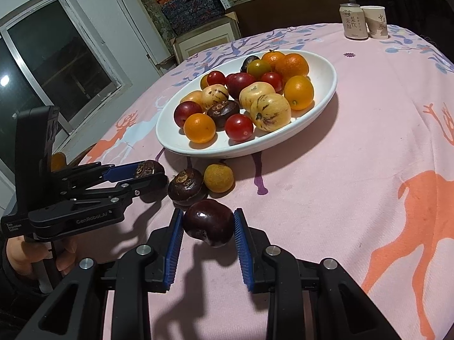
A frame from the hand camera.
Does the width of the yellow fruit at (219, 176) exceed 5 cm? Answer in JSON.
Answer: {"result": false}
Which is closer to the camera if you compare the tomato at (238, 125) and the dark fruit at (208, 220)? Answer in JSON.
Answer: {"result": "dark fruit"}
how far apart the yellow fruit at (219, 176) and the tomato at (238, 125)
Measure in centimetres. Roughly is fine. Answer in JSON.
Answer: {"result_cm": 6}
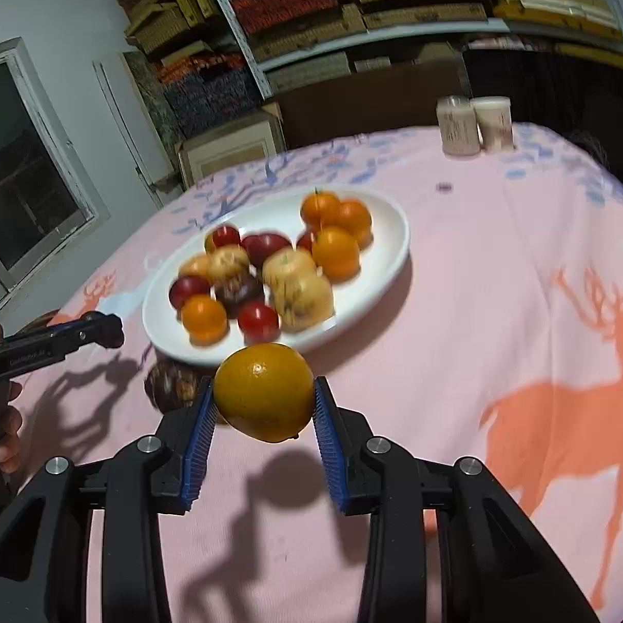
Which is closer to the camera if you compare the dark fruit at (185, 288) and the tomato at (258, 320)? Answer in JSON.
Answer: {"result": "tomato"}
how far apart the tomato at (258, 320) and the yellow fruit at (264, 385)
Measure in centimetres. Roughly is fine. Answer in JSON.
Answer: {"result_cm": 12}
